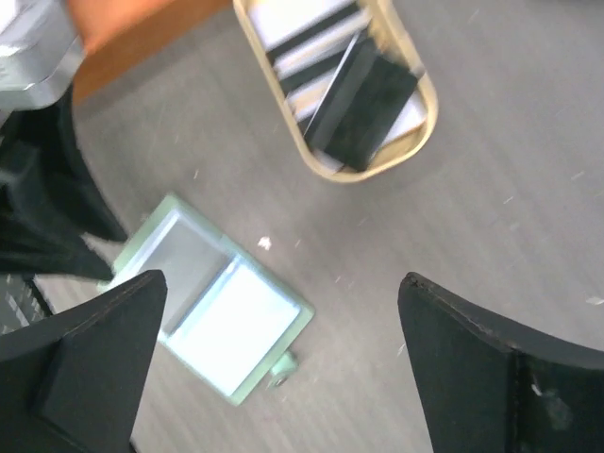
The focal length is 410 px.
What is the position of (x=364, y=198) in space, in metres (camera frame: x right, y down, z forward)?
(0.052, -0.023, 0.342)

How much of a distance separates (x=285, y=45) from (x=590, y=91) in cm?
25.0

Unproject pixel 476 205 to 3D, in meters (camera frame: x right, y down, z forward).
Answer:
(0.142, -0.017, 0.339)

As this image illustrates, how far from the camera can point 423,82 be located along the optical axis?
30.3 cm

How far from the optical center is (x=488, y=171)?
13.36 inches

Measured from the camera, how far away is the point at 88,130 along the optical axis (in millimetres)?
349

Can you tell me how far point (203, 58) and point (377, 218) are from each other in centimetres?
20.1

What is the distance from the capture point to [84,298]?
34.8 cm

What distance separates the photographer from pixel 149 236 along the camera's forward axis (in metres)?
0.341

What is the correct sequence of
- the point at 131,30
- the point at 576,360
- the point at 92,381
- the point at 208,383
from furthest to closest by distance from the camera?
the point at 208,383
the point at 131,30
the point at 92,381
the point at 576,360

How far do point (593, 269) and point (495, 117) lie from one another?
14.6cm

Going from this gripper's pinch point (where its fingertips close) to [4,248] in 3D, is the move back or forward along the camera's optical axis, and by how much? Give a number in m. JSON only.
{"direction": "forward", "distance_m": 0.070}

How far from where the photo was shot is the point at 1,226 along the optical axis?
210mm

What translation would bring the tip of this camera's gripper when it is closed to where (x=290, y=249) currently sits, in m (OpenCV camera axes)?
(-0.001, 0.000, 0.194)

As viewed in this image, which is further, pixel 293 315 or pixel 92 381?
pixel 293 315

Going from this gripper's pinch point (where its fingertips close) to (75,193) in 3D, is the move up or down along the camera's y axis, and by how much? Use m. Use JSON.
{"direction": "up", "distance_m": 0.040}

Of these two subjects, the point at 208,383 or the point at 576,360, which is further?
the point at 208,383

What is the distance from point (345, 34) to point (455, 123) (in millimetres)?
115

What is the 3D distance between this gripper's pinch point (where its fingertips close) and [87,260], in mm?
159

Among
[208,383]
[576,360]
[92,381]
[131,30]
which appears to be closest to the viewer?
[576,360]

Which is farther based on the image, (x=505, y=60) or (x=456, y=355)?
(x=505, y=60)

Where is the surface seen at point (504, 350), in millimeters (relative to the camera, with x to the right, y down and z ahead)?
(39, 24, 80)

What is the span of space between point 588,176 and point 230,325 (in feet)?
1.035

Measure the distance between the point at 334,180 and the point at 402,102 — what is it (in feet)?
0.266

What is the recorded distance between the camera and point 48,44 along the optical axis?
0.477 feet

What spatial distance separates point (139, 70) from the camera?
13.72 inches

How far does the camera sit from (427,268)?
339 mm
